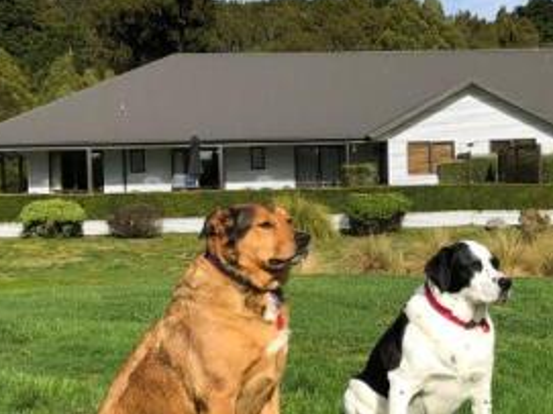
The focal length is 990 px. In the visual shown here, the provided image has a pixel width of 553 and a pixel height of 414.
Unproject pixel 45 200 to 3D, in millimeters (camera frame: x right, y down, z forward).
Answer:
(-7428, -200, 32921)

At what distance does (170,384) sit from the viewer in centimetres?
470

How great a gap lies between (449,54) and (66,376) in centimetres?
4136

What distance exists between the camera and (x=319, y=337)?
381 inches

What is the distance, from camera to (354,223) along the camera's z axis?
1273 inches

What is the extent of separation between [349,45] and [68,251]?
1936 inches

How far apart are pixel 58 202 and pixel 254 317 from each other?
28920mm

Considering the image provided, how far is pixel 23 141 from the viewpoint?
37747 mm

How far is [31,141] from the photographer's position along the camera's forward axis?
37753 millimetres

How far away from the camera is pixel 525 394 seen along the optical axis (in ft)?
23.7

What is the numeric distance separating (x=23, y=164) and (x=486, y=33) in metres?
46.0

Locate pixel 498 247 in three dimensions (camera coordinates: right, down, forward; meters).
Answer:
(4.19, 0.77, 18.45)

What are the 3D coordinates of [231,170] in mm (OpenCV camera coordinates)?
(-1751, -1456, 39624)

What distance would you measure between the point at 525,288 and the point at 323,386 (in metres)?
7.06

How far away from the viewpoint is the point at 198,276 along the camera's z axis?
4648 mm

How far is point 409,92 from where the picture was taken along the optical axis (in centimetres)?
4272

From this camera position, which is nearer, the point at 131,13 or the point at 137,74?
the point at 137,74

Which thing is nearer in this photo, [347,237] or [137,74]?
[347,237]

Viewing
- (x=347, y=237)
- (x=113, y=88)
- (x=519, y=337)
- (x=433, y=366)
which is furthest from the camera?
(x=113, y=88)

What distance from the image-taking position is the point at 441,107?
38334 millimetres

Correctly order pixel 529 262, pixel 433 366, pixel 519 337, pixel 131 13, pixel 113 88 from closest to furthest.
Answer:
pixel 433 366 < pixel 519 337 < pixel 529 262 < pixel 113 88 < pixel 131 13

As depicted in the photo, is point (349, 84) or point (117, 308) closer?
point (117, 308)

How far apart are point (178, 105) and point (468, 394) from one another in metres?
36.5
